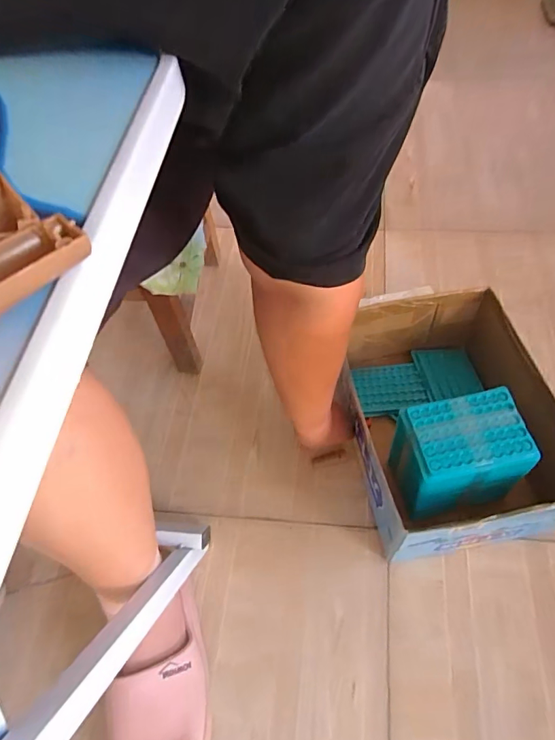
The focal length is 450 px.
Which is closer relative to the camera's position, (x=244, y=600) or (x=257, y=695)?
(x=257, y=695)

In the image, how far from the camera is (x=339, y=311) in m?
0.36

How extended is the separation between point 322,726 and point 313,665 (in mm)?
59

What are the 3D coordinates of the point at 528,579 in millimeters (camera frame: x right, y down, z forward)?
(311, 259, 521)

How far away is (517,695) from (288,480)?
36.2 centimetres

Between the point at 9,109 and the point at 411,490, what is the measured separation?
0.48 metres

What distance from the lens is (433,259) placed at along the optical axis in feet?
2.75

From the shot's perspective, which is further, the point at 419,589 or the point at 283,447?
the point at 283,447

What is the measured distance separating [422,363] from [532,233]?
0.46 m

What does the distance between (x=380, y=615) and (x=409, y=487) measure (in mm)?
161

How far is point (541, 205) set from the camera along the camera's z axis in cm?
96.0

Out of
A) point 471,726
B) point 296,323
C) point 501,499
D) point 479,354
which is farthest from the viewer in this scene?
point 479,354

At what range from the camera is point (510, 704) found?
0.45 m

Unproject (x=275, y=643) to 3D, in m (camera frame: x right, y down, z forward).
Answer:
(-0.001, 0.327, 0.506)

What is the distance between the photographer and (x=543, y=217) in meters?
0.94

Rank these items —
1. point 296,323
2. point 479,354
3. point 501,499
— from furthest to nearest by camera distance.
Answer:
point 479,354, point 501,499, point 296,323

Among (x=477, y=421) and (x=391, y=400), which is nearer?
(x=477, y=421)

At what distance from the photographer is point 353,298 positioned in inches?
14.27

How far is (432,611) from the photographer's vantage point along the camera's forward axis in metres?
0.51

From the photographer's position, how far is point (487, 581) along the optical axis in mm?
524

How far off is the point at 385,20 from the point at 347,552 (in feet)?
1.73

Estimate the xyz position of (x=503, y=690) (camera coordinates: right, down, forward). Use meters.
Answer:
(0.252, 0.356, 0.457)

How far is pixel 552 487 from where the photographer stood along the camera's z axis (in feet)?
1.64
